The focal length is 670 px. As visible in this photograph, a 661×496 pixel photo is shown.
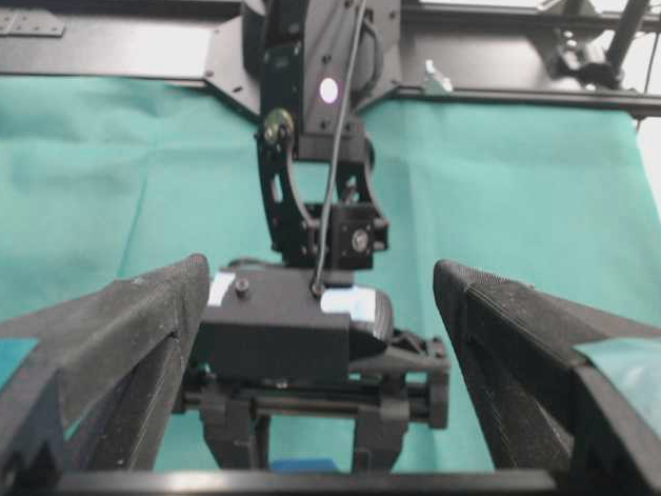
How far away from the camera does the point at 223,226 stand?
0.562 meters

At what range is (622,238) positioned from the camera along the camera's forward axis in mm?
585

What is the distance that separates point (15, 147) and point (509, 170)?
18.01 inches

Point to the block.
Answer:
(302, 463)

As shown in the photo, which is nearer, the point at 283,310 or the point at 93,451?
the point at 93,451

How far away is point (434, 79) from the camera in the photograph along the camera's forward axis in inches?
26.32

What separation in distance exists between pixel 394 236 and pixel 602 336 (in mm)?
465

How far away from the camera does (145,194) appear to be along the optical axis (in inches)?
22.85

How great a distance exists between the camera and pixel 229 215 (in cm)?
57.1

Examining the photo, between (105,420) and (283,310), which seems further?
(283,310)

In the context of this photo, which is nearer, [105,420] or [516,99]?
[105,420]

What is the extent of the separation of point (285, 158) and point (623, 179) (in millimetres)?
457

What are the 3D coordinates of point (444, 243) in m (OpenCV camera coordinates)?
(0.096, -0.004, 0.567)

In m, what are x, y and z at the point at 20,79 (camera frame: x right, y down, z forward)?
(-0.306, -0.167, 0.654)

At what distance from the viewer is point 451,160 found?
2.078 ft

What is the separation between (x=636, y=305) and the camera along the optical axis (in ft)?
1.766

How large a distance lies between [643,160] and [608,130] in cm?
4.7

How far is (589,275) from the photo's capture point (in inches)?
21.89
